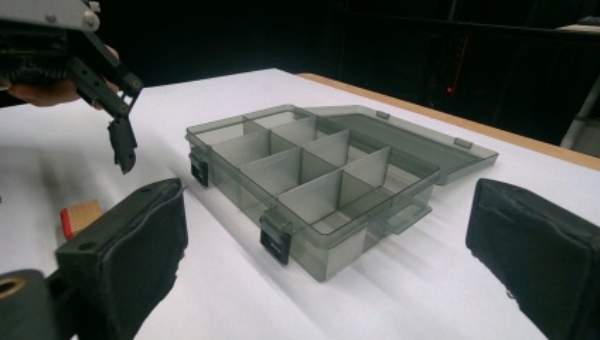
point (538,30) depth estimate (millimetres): 960
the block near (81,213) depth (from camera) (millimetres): 220
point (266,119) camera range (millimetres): 344
